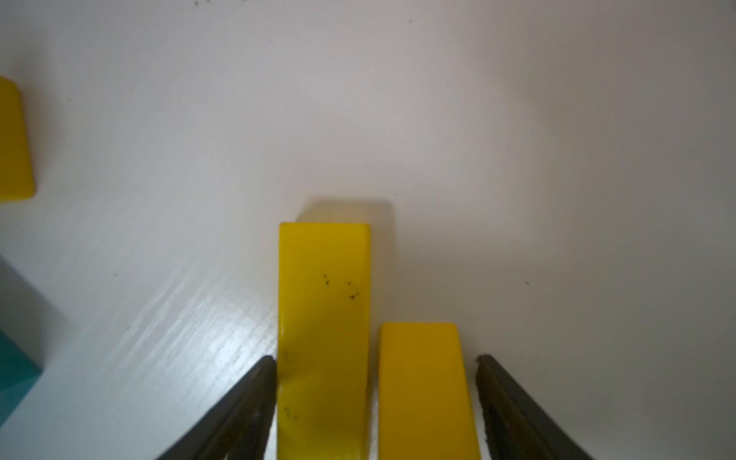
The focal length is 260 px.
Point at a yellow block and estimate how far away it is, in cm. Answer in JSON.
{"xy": [323, 251], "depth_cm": 8.4}
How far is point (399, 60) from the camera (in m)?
0.100
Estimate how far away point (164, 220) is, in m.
0.098
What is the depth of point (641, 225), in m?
0.102
